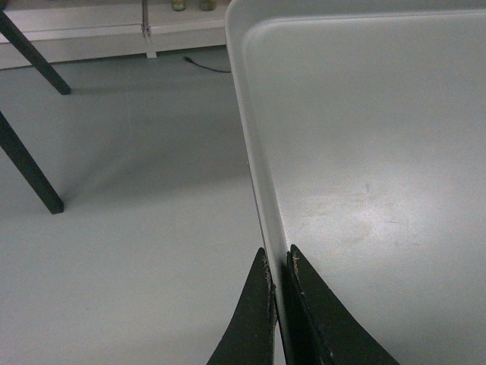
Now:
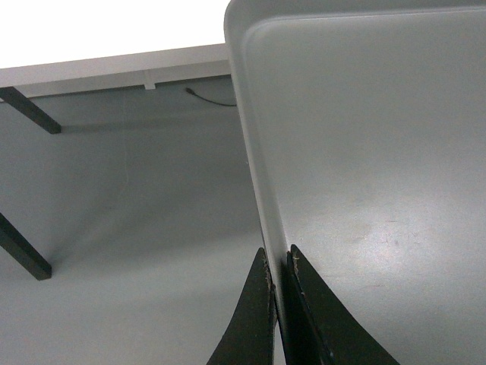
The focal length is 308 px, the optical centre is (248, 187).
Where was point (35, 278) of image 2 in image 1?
[49, 211]
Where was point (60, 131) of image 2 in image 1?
[70, 92]
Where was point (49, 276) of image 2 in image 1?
[62, 211]
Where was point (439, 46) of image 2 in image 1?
out of view
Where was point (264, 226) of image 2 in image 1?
on the gripper
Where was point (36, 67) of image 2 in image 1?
out of view
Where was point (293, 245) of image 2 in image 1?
on the gripper
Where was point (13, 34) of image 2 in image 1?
out of view
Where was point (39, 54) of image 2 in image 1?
out of view
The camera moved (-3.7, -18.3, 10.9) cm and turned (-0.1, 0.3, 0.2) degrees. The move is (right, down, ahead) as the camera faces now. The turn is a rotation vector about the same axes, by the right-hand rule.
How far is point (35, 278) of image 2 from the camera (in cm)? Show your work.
Same point in image 1: (49, 211)
Lens distortion: small
Without the rotation = (49, 211) rotated by (0.1, -0.3, -0.2) degrees = (47, 211)
Parallax in y = 211 − 278 = -67 px
Pixels from centre = 211 − 187 = 24 px
Depth = (focal length × move down − pixels from centre × move ahead) / parallax = (308 × (-18.3) − 24 × 10.9) / (-67) = (-5636.4 − 261.6) / (-67) = -5898 / (-67) = 88.0 cm
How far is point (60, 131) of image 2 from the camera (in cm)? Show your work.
Same point in image 1: (70, 92)
Lens distortion: small
Without the rotation = (70, 92) rotated by (0.1, -0.3, -0.2) degrees = (67, 92)
Parallax in y = 92 − 131 = -39 px
Pixels from centre = 92 − 187 = -95 px
Depth = (focal length × move down − pixels from centre × move ahead) / parallax = (308 × (-18.3) − (-95) × 10.9) / (-39) = (-5636.4 − (-1035.5)) / (-39) = -4600.9 / (-39) = 118.0 cm
